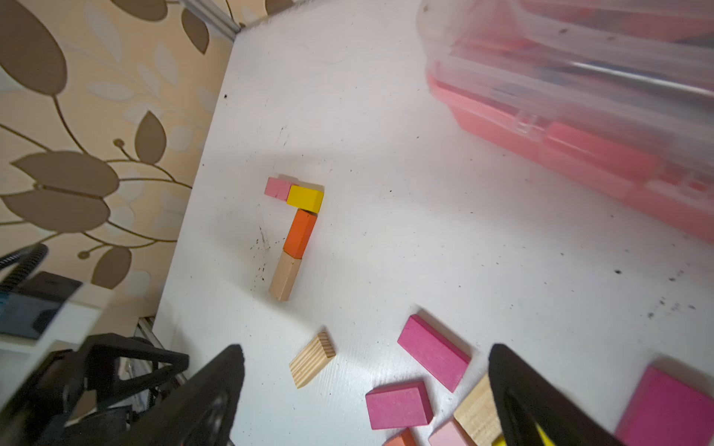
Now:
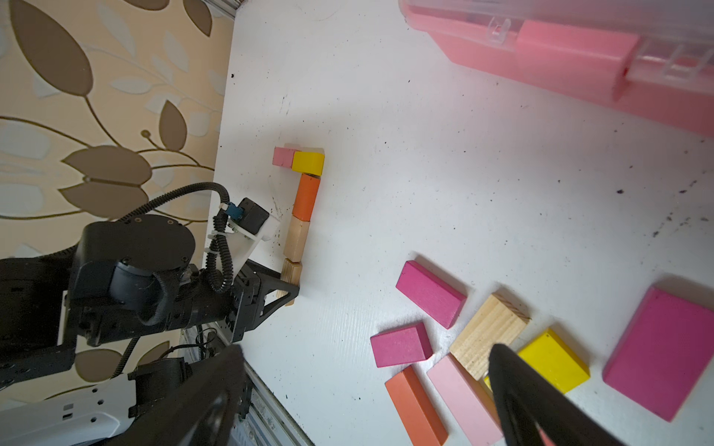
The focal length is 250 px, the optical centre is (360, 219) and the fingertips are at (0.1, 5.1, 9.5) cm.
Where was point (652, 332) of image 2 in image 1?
[656, 413]
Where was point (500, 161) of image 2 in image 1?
[506, 227]
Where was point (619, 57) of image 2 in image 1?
[640, 171]
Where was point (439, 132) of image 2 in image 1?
[447, 190]
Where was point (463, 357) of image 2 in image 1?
[469, 424]
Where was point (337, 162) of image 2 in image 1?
[337, 203]
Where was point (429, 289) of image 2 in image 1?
[434, 347]
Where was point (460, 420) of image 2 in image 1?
out of view
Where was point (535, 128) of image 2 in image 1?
[538, 202]
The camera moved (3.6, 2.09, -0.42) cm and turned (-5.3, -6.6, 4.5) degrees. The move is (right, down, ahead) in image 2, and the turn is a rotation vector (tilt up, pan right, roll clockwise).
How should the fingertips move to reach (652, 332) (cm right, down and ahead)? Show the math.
Same point in image 1: (656, 413)
Lens distortion: small
With the camera's turn undone = (656, 413) rotated by (5.3, 6.6, -4.5) degrees = (728, 379)
Parallax in x = 728 - 652 = 76 px
Pixels from centre = 728 - 360 = 368 px
Depth = (focal length * move right - pixels from centre * move ahead) / parallax = (250 * 3.6 - 368 * (-0.42)) / 76 = (900 - (-154.56)) / 76 = 1054.56 / 76 = 13.9 cm
Right of the camera: about 16.3 cm
Down from the camera: about 5.9 cm
Offset = (right, down, depth) - fingertips = (16.3, 5.9, 13.9) - (0.1, 5.1, 9.5) = (16.2, 0.8, 4.4) cm
Between the fingers? no
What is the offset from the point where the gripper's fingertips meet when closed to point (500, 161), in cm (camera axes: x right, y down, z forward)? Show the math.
Same point in image 1: (506, 227)
Lens distortion: small
With the camera's turn undone = (506, 227) rotated by (5.3, 6.6, -4.5) degrees = (547, 190)
Parallax in x = 547 - 500 = 47 px
Pixels from centre = 547 - 360 = 187 px
Depth = (focal length * move right - pixels from centre * move ahead) / parallax = (250 * 3.6 - 187 * (-0.42)) / 47 = (900 - (-78.54)) / 47 = 978.54 / 47 = 20.8 cm
Right of the camera: about 11.6 cm
Down from the camera: about -4.5 cm
Offset = (right, down, depth) - fingertips = (11.6, -4.5, 20.8) - (0.1, 5.1, 9.5) = (11.5, -9.6, 11.3) cm
Between the fingers? no
